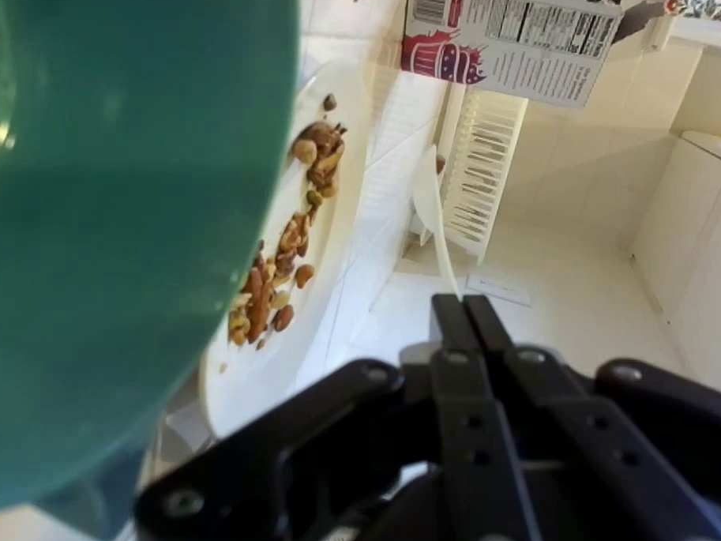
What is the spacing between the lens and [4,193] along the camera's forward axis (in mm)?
121

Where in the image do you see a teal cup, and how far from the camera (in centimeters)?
(166, 242), 12.3 centimeters

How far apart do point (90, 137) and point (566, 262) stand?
1250mm

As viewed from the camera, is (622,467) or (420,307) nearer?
(622,467)

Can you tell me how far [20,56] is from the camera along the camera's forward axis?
114 mm

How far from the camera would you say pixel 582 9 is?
1.467 ft

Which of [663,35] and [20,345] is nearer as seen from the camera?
[20,345]

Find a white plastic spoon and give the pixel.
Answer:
(430, 199)

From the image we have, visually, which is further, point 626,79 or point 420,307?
point 626,79

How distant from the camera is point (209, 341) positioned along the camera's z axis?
123 millimetres

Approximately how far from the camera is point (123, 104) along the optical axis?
0.118 meters

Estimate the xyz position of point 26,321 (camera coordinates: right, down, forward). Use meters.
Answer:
(-0.062, 0.009, 0.108)

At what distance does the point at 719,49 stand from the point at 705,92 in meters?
0.090

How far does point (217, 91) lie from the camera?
4.55 inches

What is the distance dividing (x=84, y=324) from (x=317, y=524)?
0.188 ft

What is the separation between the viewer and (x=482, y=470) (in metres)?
0.085

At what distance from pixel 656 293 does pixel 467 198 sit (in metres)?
0.427

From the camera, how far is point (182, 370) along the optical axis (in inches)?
4.57

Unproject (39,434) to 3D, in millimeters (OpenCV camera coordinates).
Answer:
(-48, 25, 87)
